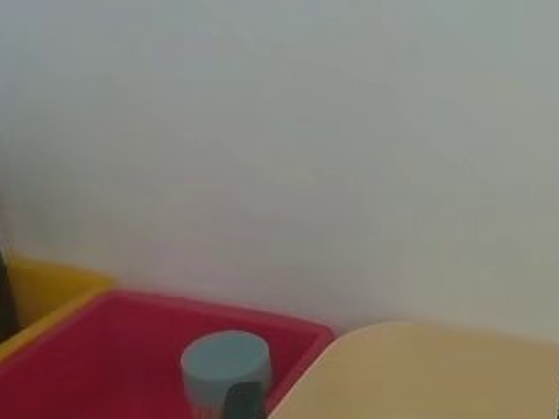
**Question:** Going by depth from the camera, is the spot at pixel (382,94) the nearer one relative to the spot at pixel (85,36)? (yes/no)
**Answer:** Yes.

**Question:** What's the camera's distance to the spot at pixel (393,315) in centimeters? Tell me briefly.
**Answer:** About 44.2 cm from the camera.

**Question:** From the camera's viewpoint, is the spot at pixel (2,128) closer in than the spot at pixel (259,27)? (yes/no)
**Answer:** No.

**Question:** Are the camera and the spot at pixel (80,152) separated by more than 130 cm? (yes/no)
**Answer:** No.

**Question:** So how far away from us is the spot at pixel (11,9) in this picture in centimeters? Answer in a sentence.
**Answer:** I'd estimate 49.8 cm.

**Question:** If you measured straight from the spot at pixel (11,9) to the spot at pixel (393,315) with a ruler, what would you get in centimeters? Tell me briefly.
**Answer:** Around 32.2 cm.

